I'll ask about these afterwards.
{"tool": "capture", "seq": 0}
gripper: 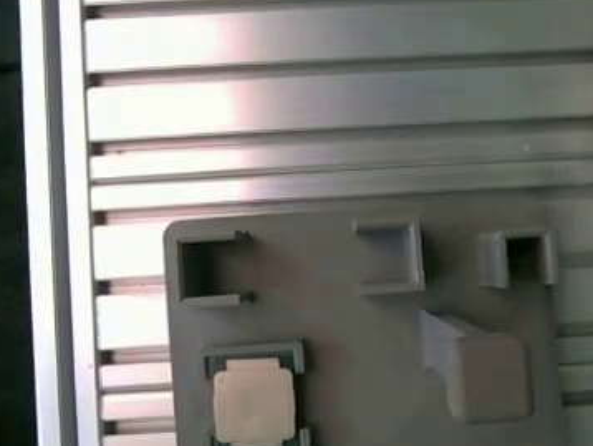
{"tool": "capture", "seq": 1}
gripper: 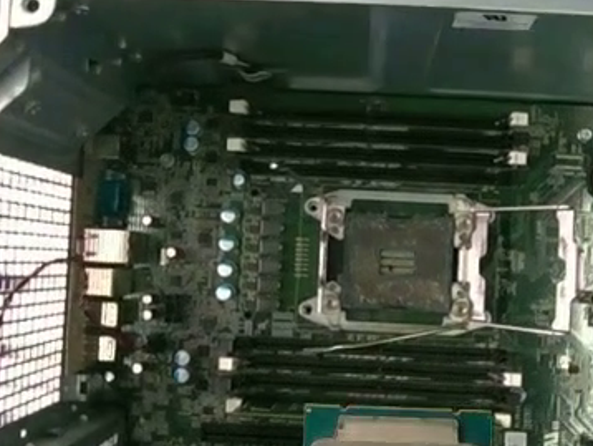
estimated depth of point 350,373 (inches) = 14
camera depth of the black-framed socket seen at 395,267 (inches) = 14
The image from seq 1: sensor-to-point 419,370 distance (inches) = 14
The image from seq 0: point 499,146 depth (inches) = 15
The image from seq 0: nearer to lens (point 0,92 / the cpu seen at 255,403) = cpu seen at 255,403
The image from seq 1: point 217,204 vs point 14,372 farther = point 217,204
